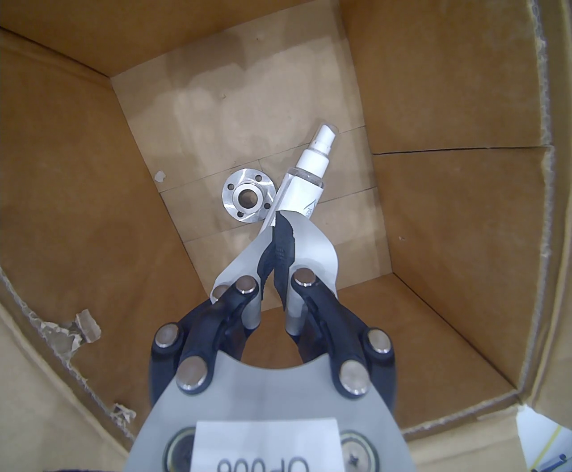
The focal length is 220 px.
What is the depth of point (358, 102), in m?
0.200
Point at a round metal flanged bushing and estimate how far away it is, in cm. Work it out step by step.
Position in the image: (249, 192)
Endpoints: (236, 218), (259, 171)
Apparent span = sqrt((259 - 236)^2 + (218 - 171)^2) = 52 px
Real span ≈ 5.5 cm
Depth = focal length * real span / apparent span = 220 * 5.5 / 52 = 23.3 cm
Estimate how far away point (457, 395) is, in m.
0.124
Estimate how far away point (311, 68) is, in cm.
19.0
